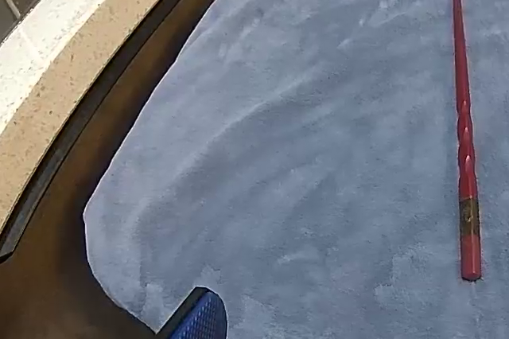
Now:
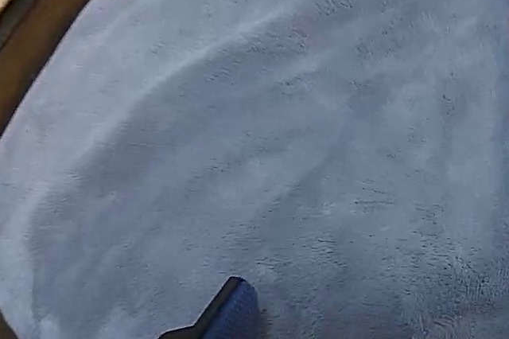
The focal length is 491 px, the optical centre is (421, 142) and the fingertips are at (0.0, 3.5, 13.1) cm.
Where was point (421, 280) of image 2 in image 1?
[399, 226]
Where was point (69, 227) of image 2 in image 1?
[169, 224]
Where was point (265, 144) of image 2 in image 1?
[300, 160]
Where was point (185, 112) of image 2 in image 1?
[246, 146]
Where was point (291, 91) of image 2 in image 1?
[314, 128]
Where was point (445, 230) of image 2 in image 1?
[413, 197]
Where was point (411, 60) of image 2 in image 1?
[389, 102]
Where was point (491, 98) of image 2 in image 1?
[440, 119]
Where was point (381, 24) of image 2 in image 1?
[369, 81]
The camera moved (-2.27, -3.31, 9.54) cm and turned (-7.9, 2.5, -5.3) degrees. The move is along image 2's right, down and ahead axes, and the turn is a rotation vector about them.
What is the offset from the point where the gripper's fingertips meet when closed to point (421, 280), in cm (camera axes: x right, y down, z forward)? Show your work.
Match in image 1: (399, 226)
Lens distortion: small
Without the rotation = (399, 226) rotated by (7.9, -2.5, 5.3) degrees = (373, 154)
Parallax in y = 154 − 280 = -126 px
Pixels from centre = 154 − 142 = 12 px
Depth = (focal length × move down − pixels from centre × move ahead) ÷ parallax = (491 × (-3.31) − 12 × 9.54) ÷ (-126) = (-1625.21 − 114.48) ÷ (-126) = -1739.69 ÷ (-126) = 13.8 cm
Right of the camera = (x − centre x) × depth ÷ focal length = (421 − 421) × 13.8 ÷ 491 = 0.0 cm
Down from the camera = (y − centre y) × depth ÷ focal length = (280 − 142) × 13.8 ÷ 491 = 3.9 cm
Offset = (right, down, depth) − fingertips = (0.0, 3.9, 13.8) − (0.0, 3.5, 13.1) = (0.0, 0.4, 0.7) cm
Between the fingers? maybe
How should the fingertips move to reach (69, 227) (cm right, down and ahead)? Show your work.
Match in image 1: (169, 224)
Lens distortion: too large to triangulate
Depth by eye ≈ 14.2 cm
Right of the camera ≈ -12.8 cm
Down from the camera ≈ 3.1 cm
Offset = (right, down, depth) − fingertips = (-12.8, 3.1, 14.2) − (0.0, 3.5, 13.1) = (-12.8, -0.4, 1.1) cm
Between the fingers? no
